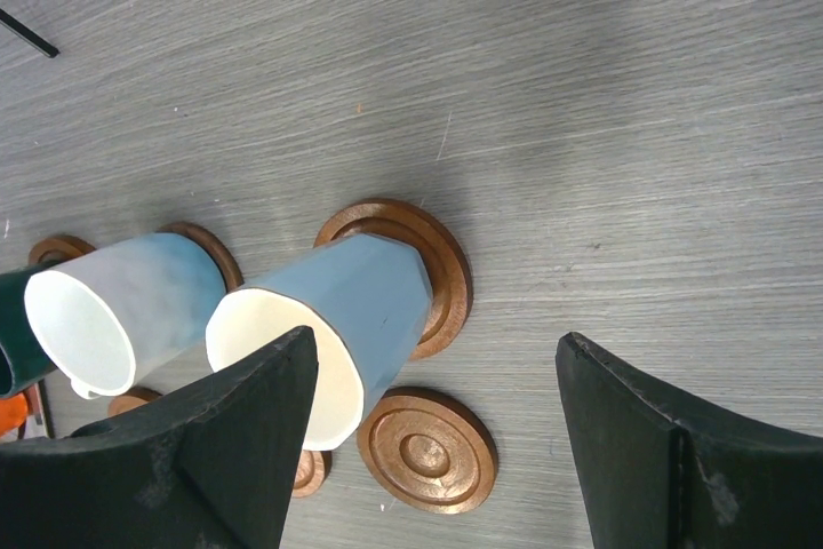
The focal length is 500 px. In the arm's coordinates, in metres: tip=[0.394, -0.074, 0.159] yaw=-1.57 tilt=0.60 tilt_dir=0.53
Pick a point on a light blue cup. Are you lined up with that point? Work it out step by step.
Light blue cup: pixel (352, 291)
Spot straight below the gripper: (524, 223)
Error right in the picture ~ -0.059 m
Error up in the picture ~ -0.014 m
Picture right, in the arm's axes = (cos(yaw), sin(yaw)) = (cos(-1.57), sin(-1.57)) = (0.001, -1.000)
Picture up, in the arm's axes = (-sin(yaw), cos(yaw)) = (1.000, 0.001)
Move = error right * picture right + error up * picture up = -0.059 * (0.001, -1.000) + (-0.014) * (1.000, 0.001) = (-0.014, 0.059) m
Target = tip + move = (0.394, -0.074) + (-0.014, 0.059) = (0.380, -0.015) m
Length of the move = sqrt((-0.014)**2 + 0.059**2) = 0.061 m
Lined up (within 0.02 m)? 0.061 >= 0.02, so no
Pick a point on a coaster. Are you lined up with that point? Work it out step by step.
Coaster: pixel (425, 445)
Spot straight below the gripper: (524, 223)
Error right in the picture ~ -0.063 m
Error up in the picture ~ -0.175 m
Picture right, in the arm's axes = (cos(yaw), sin(yaw)) = (cos(-1.57), sin(-1.57)) = (0.001, -1.000)
Picture up, in the arm's axes = (-sin(yaw), cos(yaw)) = (1.000, 0.001)
Move = error right * picture right + error up * picture up = -0.063 * (0.001, -1.000) + (-0.175) * (1.000, 0.001) = (-0.175, 0.063) m
Target = tip + move = (0.394, -0.074) + (-0.175, 0.063) = (0.219, -0.011) m
Length of the move = sqrt((-0.175)**2 + 0.063**2) = 0.186 m
Lined up (within 0.02 m)? 0.186 >= 0.02, so no
